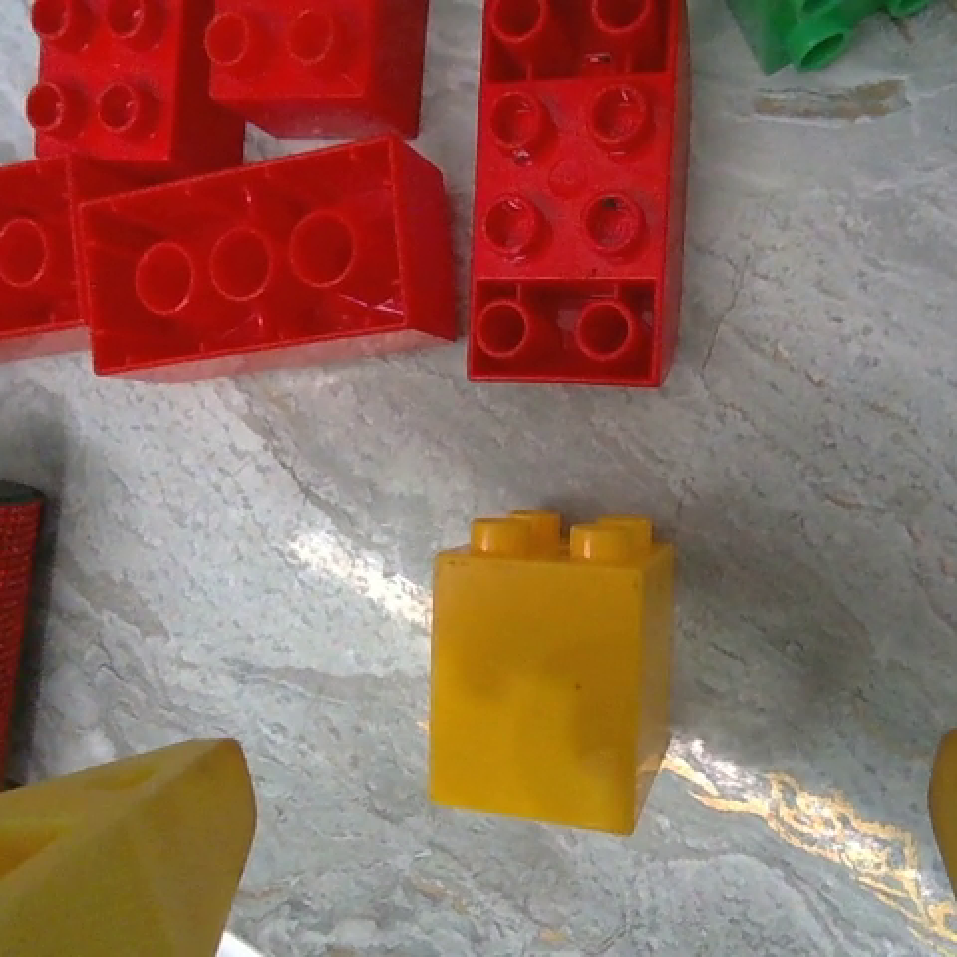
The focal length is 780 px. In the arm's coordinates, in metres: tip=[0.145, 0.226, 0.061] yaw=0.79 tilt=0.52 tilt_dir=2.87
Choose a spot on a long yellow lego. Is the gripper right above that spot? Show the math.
Long yellow lego: pixel (549, 623)
Where the gripper would land: (623, 734)
Gap right in the image ≈ -0.011 m
Gap up in the image ≈ 0.015 m
Image right, in the arm's axes = (cos(yaw), sin(yaw)) = (cos(0.79), sin(0.79)) = (0.704, 0.710)
Image up, in the arm's axes = (-sin(yaw), cos(yaw)) = (-0.710, 0.704)
Move = gap right * image right + gap up * image up = -0.011 * (0.704, 0.710) + 0.015 * (-0.710, 0.704) = (-0.018, 0.003) m
Goal = tip + move = (0.145, 0.226) + (-0.018, 0.003) = (0.127, 0.229) m
Distance to move = sqrt((-0.018)^2 + 0.003^2) = 0.018 m
Lined up (within 0.02 m)? 0.018 < 0.02, so yes
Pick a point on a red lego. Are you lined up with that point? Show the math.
Red lego: pixel (310, 258)
Where the gripper would land: (623, 734)
Gap right in the image ≈ -0.055 m
Gap up in the image ≈ 0.074 m
Image right, in the arm's axes = (cos(yaw), sin(yaw)) = (cos(0.79), sin(0.79)) = (0.704, 0.710)
Image up, in the arm's axes = (-sin(yaw), cos(yaw)) = (-0.710, 0.704)
Move = gap right * image right + gap up * image up = -0.055 * (0.704, 0.710) + 0.074 * (-0.710, 0.704) = (-0.091, 0.013) m
Goal = tip + move = (0.145, 0.226) + (-0.091, 0.013) = (0.054, 0.239) m
Distance to move = sqrt((-0.091)^2 + 0.013^2) = 0.092 m
Lined up (within 0.02 m)? 0.092 >= 0.02, so no
